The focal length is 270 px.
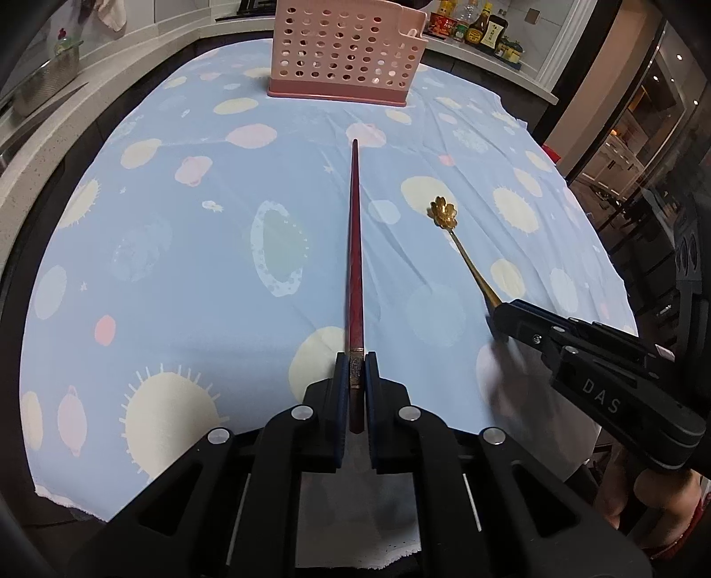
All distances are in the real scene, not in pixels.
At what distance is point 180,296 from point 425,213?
0.183 meters

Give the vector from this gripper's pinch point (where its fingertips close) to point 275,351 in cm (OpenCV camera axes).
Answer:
(-4.1, -0.3, 0.3)

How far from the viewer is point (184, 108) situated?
0.755ft

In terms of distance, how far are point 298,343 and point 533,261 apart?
209 mm

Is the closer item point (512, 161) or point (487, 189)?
point (487, 189)

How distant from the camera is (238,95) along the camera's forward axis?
256 mm

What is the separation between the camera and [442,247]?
19.1cm

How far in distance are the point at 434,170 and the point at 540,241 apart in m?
0.129

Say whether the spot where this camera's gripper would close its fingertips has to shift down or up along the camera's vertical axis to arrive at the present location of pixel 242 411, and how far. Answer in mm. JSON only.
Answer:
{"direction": "down", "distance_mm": 25}

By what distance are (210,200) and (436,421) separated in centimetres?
19.3

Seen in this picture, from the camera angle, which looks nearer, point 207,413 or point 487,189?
point 207,413

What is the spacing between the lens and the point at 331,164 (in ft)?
0.691

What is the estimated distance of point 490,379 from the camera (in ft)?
0.485

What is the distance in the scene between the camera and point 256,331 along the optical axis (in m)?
0.136

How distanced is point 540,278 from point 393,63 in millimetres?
297

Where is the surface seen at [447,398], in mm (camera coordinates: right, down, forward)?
(51, 61, 138)

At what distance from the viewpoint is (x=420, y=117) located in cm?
29.7

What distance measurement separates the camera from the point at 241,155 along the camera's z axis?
199 mm

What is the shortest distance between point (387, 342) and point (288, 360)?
0.054 meters

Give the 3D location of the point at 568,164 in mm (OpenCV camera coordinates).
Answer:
(1985, -1163, 1786)

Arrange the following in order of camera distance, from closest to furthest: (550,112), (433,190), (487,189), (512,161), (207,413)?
(207,413)
(433,190)
(487,189)
(512,161)
(550,112)

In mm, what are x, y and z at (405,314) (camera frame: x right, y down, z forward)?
(29, 15, 158)

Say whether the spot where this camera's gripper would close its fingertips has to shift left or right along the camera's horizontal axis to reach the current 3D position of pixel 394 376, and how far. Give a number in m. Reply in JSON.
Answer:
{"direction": "right", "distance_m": 0.020}

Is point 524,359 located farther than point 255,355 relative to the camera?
Yes

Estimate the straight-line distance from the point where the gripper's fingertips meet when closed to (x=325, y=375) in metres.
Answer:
0.018

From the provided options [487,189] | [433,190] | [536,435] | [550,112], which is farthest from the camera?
[550,112]

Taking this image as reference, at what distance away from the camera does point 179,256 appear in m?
0.147
